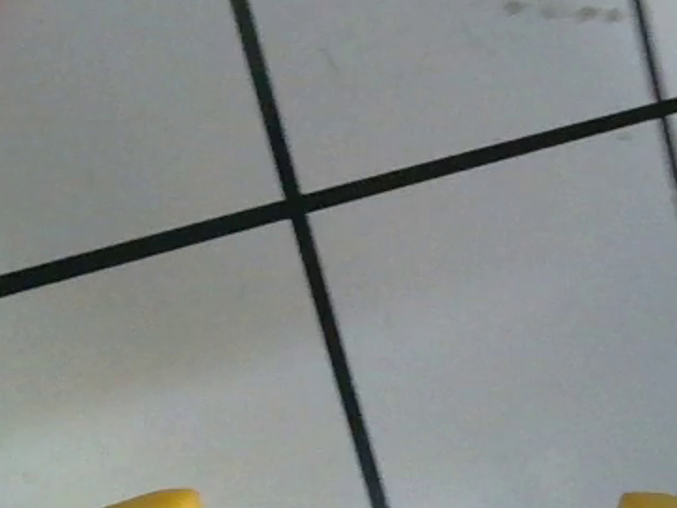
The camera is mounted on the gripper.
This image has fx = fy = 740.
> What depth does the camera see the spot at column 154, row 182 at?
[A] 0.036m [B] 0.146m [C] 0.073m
B
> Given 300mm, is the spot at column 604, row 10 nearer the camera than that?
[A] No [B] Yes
B
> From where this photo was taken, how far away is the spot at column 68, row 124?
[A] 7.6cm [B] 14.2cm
B
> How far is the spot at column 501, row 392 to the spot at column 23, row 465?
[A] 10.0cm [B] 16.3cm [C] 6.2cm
A
